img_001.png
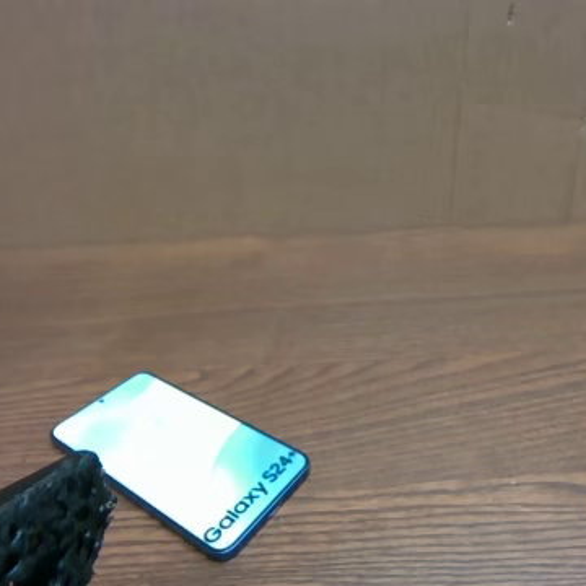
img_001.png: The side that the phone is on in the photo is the left.
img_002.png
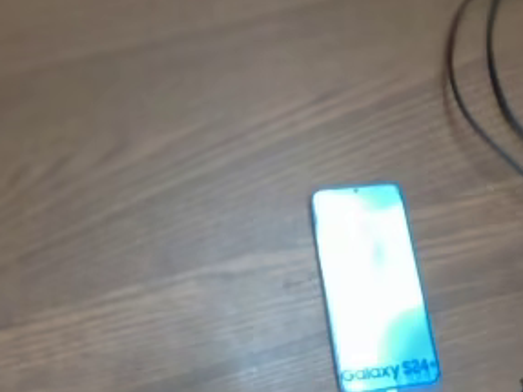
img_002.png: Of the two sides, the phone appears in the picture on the right.
